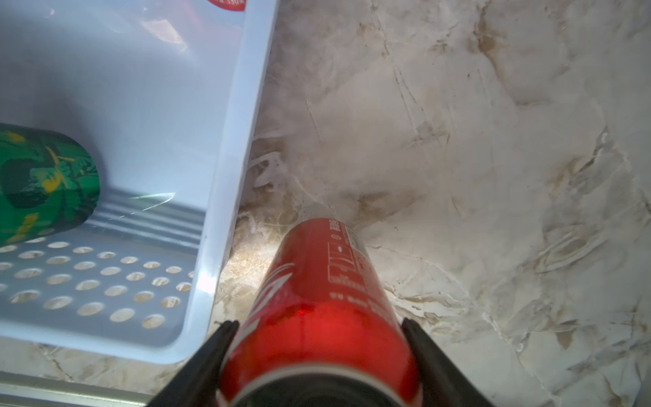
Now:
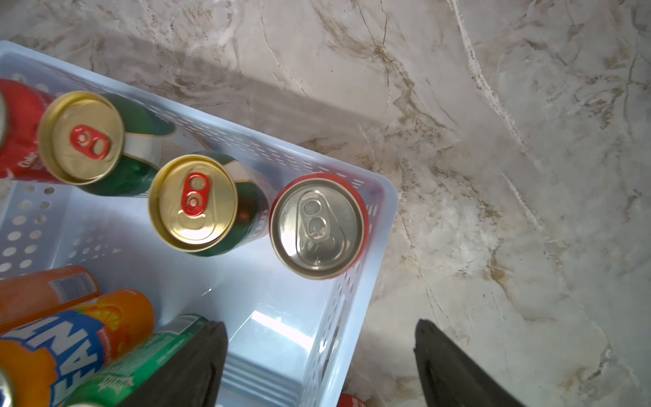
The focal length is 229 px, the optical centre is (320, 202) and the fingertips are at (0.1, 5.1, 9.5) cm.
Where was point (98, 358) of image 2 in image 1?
out of view
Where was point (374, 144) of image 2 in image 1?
out of view
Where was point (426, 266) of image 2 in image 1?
[393, 37]
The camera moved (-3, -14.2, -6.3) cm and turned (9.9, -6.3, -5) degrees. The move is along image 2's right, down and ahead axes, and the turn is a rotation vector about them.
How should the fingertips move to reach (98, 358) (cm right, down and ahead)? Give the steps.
Match in image 1: out of view, so can't triangulate
Depth ≈ 18.0 cm
Right of the camera ≈ -17.6 cm
Down from the camera ≈ 11.5 cm
From the fingertips = (right, down, depth) - fingertips = (-17.6, 11.5, 18.0) - (0.1, 5.1, 9.5) = (-17.7, 6.4, 8.5) cm
Between the fingers? no
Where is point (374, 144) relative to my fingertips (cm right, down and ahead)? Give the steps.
Match in image 1: out of view, so can't triangulate
Depth ≈ 24.8 cm
Right of the camera ≈ 5.9 cm
Down from the camera ≈ -5.9 cm
From the fingertips = (right, down, depth) - fingertips = (5.9, -5.9, 24.8) - (0.1, 5.1, 9.5) = (5.8, -11.0, 15.3) cm
Between the fingers? no
